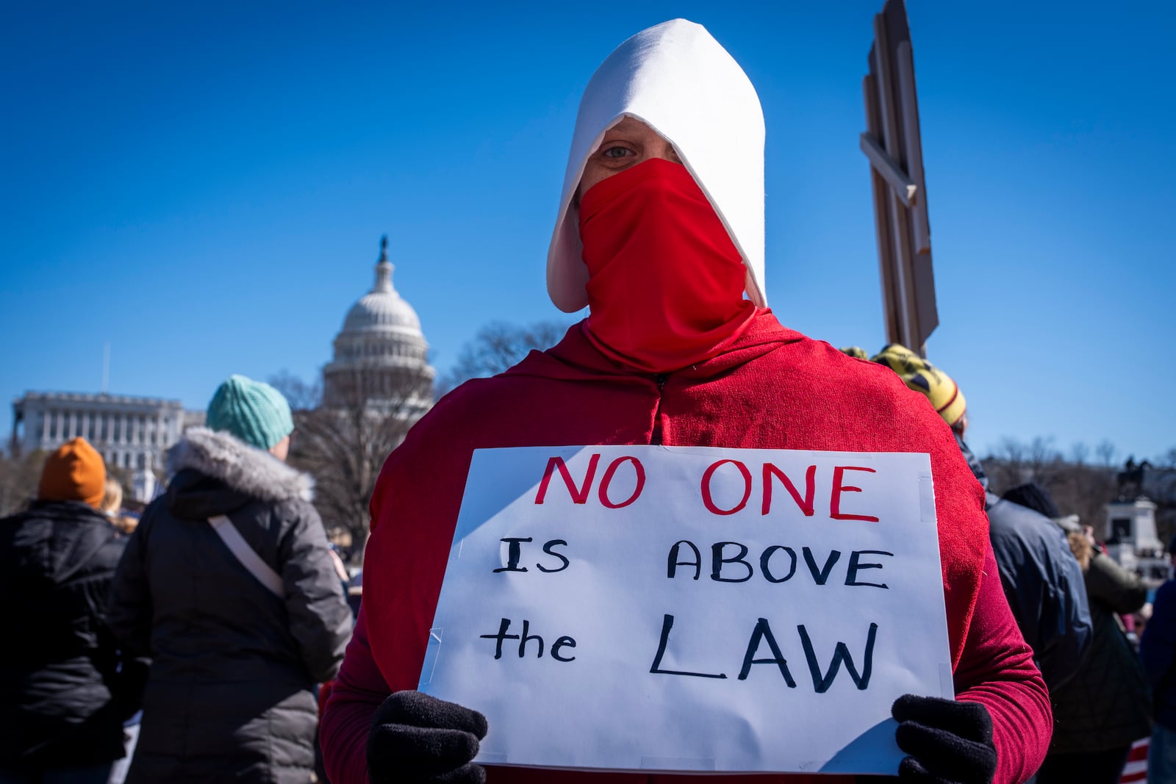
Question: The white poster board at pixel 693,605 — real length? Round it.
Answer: 0.6m

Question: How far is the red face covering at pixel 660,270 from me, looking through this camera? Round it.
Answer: 1.8m

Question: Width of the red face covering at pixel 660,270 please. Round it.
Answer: 0.2m

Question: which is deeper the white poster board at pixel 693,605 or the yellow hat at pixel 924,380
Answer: The yellow hat

